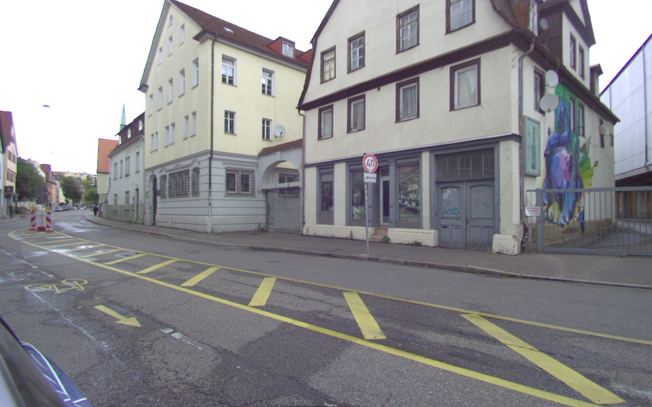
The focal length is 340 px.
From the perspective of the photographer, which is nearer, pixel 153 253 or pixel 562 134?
pixel 153 253

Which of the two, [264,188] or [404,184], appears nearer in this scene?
[404,184]

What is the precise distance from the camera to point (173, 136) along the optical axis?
23259mm

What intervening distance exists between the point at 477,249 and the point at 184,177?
17.7m

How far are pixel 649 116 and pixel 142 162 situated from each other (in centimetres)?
4482

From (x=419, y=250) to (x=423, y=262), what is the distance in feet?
7.32

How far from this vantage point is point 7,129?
152ft

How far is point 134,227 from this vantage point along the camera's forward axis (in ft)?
86.9

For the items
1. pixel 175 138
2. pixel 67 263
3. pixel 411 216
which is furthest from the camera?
pixel 175 138

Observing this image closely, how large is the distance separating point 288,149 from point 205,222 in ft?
19.8

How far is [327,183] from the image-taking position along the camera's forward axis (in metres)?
16.6

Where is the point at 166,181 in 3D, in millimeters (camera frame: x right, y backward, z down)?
(-11291, -24791, -1500)

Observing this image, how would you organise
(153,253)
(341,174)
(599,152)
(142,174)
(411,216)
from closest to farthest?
(153,253), (411,216), (341,174), (599,152), (142,174)

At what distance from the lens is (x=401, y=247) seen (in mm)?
12613

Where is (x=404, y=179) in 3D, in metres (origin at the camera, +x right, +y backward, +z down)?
(3.36, -13.59, -0.89)

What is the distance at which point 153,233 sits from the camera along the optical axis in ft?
65.5

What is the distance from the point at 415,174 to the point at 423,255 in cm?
387

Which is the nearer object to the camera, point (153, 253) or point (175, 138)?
point (153, 253)

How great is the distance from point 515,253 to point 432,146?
176 inches

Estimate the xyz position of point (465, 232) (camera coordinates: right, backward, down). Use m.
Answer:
(5.00, -11.73, 1.01)

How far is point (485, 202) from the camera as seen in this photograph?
1134cm

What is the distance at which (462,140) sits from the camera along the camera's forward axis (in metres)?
11.6

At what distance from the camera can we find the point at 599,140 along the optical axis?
18.2 m
